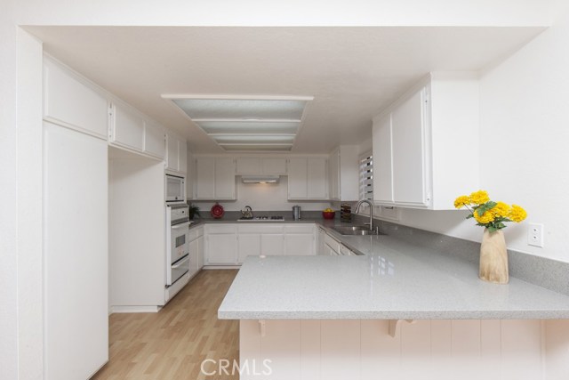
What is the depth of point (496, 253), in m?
1.341
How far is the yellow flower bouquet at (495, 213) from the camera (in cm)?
134.1
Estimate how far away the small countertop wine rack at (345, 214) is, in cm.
444.5
